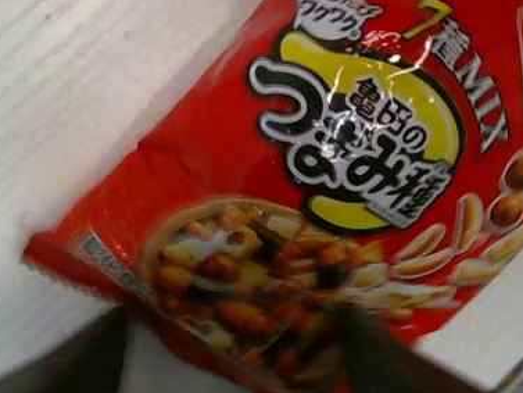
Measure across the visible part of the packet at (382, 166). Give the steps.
Physical size ≈ 9.2 cm
Endpoints: (234, 42), (502, 268)
Size in pixels = √((502 - 234)² + (268 - 42)²) = 351 px
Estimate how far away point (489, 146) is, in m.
0.133
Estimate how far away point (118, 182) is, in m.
0.127
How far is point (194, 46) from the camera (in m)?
0.141
